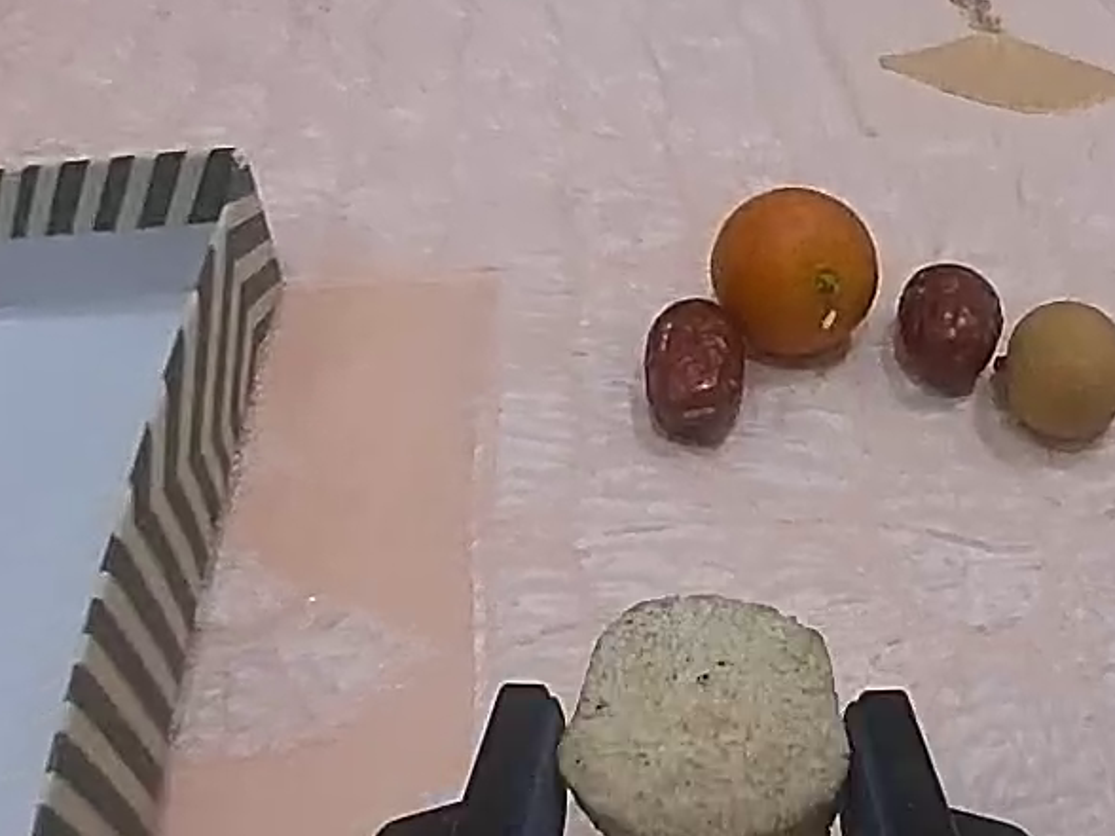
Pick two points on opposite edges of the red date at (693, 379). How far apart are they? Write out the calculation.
Physical size ≈ 2.8 cm
Edges: (689, 442), (699, 298)
Apparent size = √((699 − 689)² + (442 − 298)²) = 144 px
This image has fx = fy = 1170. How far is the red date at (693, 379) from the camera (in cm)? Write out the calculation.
Depth = focal length × physical size ÷ apparent size = 1170 × 2.8 ÷ 144 = 22.8 cm
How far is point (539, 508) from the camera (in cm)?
21.1
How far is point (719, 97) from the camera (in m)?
0.301
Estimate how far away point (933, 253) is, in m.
0.260
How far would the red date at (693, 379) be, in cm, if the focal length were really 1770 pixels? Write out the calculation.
Depth = focal length × physical size ÷ apparent size = 1770 × 2.8 ÷ 144 = 34.4 cm
